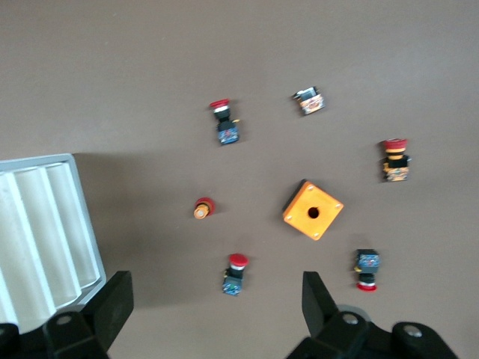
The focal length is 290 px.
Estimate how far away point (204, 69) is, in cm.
52.7
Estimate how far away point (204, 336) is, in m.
0.628
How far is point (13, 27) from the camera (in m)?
0.533
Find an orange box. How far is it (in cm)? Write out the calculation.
Position in the image: (311, 209)
Endpoints: (298, 229), (324, 191)
Apparent size = sqrt((324 - 298)^2 + (229 - 191)^2) = 46 px
True size: about 7.9 cm
Distance from the camera = focal length * true size / apparent size = 290 * 7.9 / 46 = 49.8 cm
